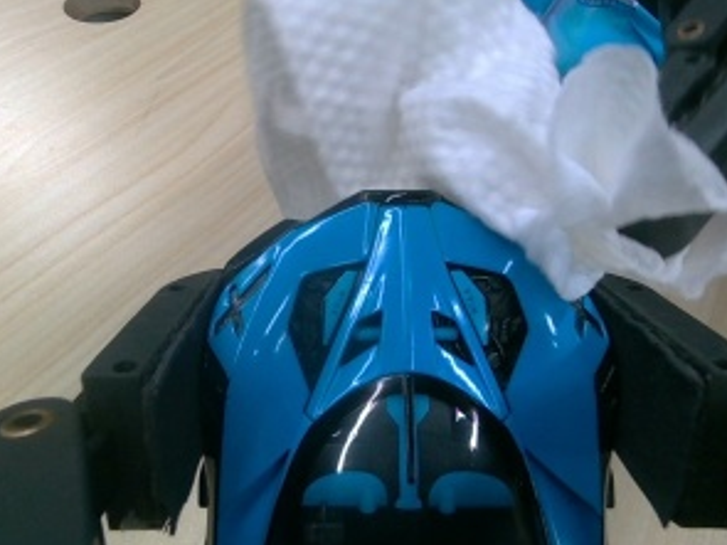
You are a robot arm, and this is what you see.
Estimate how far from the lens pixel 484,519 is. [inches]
It's 2.7 inches away.
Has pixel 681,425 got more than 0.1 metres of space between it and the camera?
no
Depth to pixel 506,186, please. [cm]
It's 8.0 centimetres away.
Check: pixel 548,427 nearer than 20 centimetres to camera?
yes
